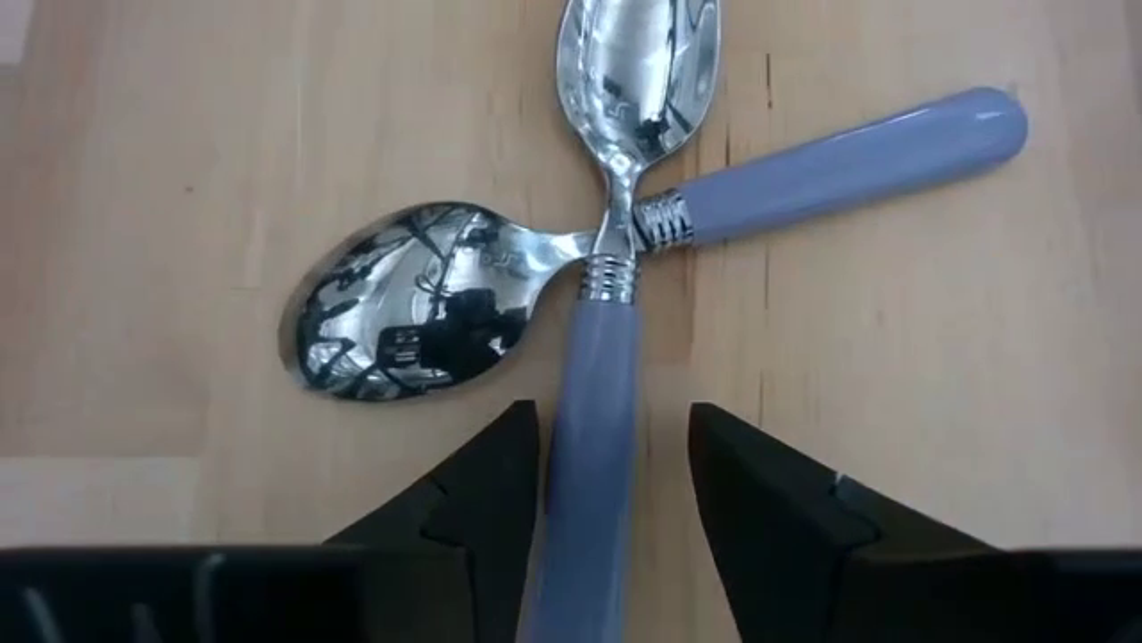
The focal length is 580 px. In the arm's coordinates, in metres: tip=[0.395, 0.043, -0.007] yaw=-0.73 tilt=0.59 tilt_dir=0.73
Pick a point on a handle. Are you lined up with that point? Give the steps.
Handle: at (937, 143)
Where the gripper would land: (623, 422)
Gap right in the picture: about 0.068 m
Gap up in the picture: about 0.060 m
Picture right, in the arm's axes = (cos(yaw), sin(yaw)) = (cos(-0.73), sin(-0.73)) = (0.745, -0.667)
Picture up, in the arm's axes = (-sin(yaw), cos(yaw)) = (0.667, 0.745)
Move = gap right * picture right + gap up * picture up = 0.068 * (0.745, -0.667) + 0.060 * (0.667, 0.745) = (0.091, -0.001) m
Target = tip + move = (0.395, 0.043) + (0.091, -0.001) = (0.486, 0.042) m
Distance to move = sqrt(0.091^2 + (-0.001)^2) = 0.091 m
Lined up (within 0.02 m)? 0.091 >= 0.02, so no
